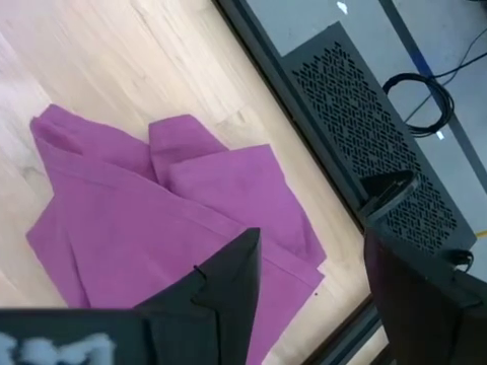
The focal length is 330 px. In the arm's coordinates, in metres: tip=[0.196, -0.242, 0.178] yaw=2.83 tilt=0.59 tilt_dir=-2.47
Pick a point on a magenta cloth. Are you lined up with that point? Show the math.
Magenta cloth: pixel (151, 204)
Going straight down, the gripper lands at: (216, 231)
Offset right in the image ≈ -0.053 m
Offset up in the image ≈ 0.020 m
Image right, in the arm's axes = (cos(yaw), sin(yaw)) = (cos(2.83), sin(2.83)) = (-0.952, 0.307)
Image up, in the arm's axes = (-sin(yaw), cos(yaw)) = (-0.307, -0.952)
Move = offset right × image right + offset up × image up = -0.053 × (-0.952, 0.307) + 0.020 × (-0.307, -0.952) = (0.044, -0.035) m
Target = tip + move = (0.196, -0.242) + (0.044, -0.035) = (0.240, -0.277) m
Length of the move = √(0.044² + (-0.035)²) = 0.056 m
Lined up (within 0.02 m)? 0.056 ≥ 0.02, so no
